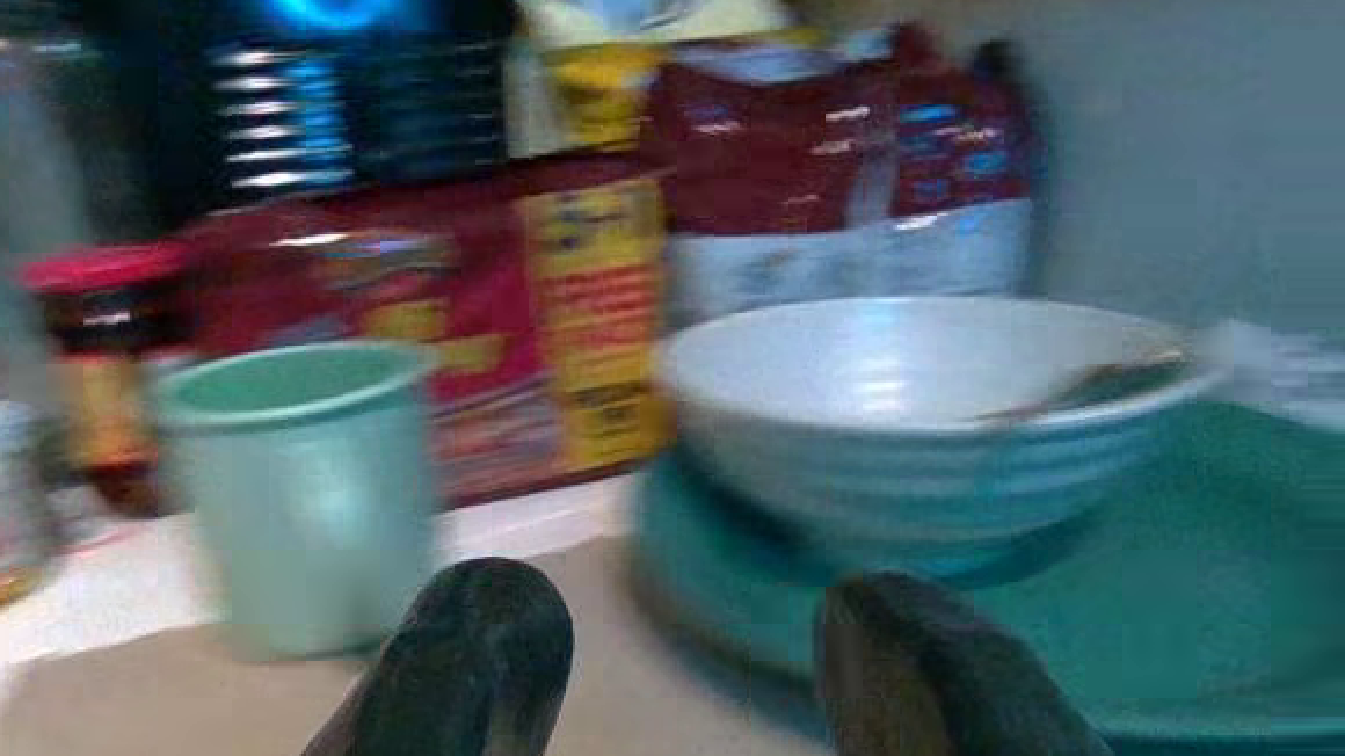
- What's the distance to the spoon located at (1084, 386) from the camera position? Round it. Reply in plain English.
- Along the camera's viewing axis, the spoon located at (1084, 386) is 31 cm out.
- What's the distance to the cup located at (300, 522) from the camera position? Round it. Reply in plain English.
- Along the camera's viewing axis, the cup located at (300, 522) is 26 cm out.
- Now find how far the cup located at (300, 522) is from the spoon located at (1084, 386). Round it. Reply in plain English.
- The spoon located at (1084, 386) and the cup located at (300, 522) are 25 cm apart.
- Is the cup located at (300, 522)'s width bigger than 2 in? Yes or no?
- Yes
